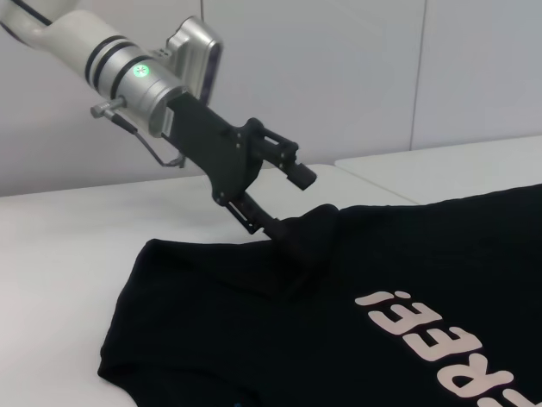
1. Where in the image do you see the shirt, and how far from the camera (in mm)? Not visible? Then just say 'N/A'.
(340, 291), 468 millimetres
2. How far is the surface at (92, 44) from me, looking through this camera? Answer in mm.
488
